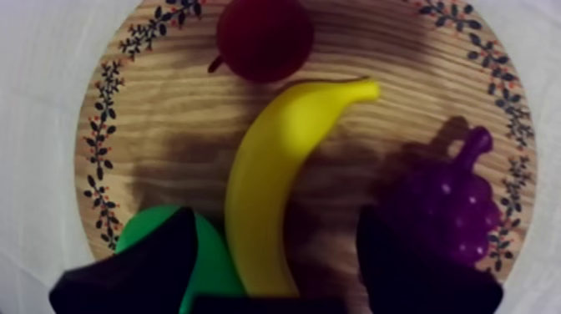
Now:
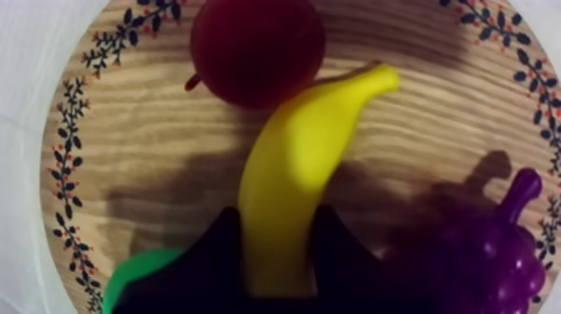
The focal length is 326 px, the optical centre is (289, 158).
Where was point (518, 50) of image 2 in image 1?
[470, 34]
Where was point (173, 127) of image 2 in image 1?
[194, 99]
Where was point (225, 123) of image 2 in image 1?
[236, 95]
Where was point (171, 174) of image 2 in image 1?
[191, 137]
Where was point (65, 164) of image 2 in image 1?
[100, 133]
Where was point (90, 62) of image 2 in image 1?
[126, 48]
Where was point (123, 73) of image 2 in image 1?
[153, 56]
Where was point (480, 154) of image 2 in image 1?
[442, 119]
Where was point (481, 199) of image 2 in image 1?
[445, 157]
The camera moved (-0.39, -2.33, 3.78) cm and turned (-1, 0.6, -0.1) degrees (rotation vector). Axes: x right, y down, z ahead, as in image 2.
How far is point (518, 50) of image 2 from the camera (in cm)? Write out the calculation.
Match in image 1: (470, 34)
Lens distortion: too large to triangulate
Depth by eye ≈ 11.8 cm
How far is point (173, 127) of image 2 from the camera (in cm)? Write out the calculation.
Match in image 1: (194, 99)
Lens distortion: too large to triangulate
Depth by eye ≈ 14.2 cm
